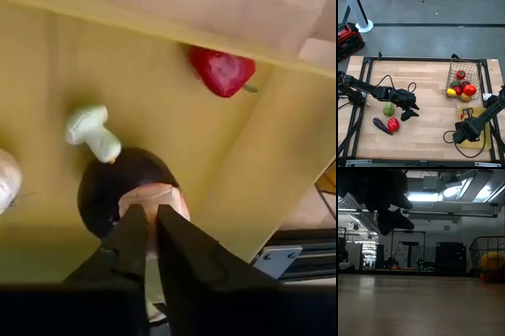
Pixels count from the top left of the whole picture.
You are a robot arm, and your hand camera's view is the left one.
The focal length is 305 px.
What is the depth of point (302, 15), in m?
0.187
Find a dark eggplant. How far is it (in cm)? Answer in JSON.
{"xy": [108, 187], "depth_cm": 19.8}
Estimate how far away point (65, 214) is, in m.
0.249
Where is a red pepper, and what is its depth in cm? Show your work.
Position in the image: (222, 69)
Endpoints: (193, 68), (247, 80)
Apparent size = √((247 - 193)² + (80 - 68)²) = 55 px
True size ≈ 3.2 cm
Depth = focal length × true size / apparent size = 305 × 3.2 / 55 = 17.7 cm
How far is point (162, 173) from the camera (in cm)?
19.8
